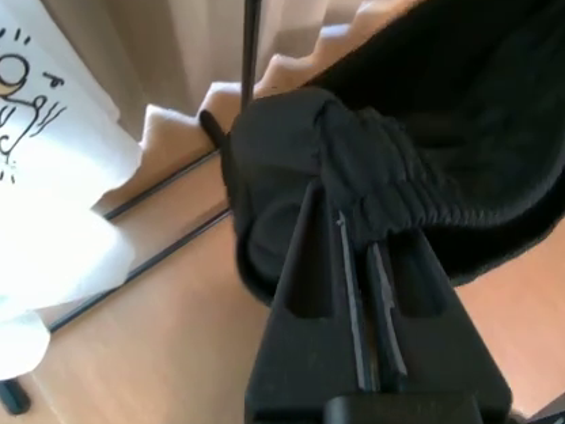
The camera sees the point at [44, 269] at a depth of 572 mm.
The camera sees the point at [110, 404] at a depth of 1134 mm.
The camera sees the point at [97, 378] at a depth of 1142 mm.
